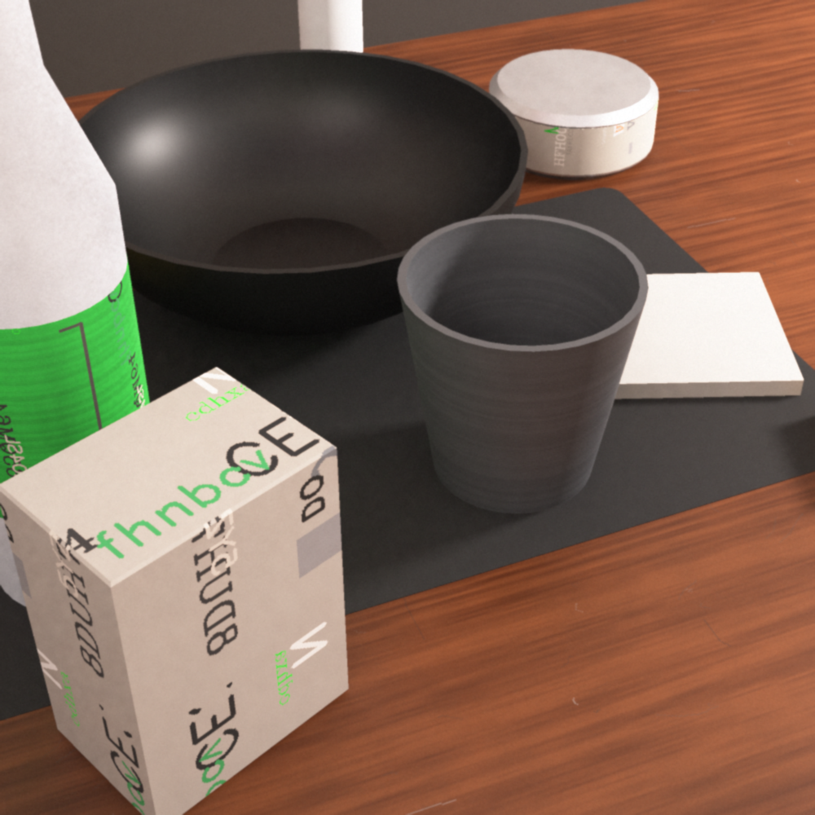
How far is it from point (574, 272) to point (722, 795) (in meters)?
0.19

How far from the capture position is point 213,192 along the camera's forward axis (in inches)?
25.40

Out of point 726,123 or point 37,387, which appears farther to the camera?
point 726,123

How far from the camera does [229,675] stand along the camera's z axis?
37.6 centimetres

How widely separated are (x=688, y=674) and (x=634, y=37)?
492 mm

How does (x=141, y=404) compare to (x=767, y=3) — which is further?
(x=767, y=3)

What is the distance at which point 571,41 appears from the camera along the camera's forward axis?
81.2cm

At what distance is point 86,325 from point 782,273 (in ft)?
1.13

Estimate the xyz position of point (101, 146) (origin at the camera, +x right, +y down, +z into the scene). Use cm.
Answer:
(-13.6, -11.6, 60.8)

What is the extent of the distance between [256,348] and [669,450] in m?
0.17

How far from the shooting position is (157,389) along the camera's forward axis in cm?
54.7

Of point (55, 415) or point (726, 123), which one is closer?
point (55, 415)

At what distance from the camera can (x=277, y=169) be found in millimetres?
658

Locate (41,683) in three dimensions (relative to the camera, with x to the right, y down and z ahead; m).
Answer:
(-0.115, 0.087, 0.429)

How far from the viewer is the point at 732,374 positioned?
54.0 centimetres

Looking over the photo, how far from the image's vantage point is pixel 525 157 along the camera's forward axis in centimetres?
56.8

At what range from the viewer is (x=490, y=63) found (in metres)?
0.79
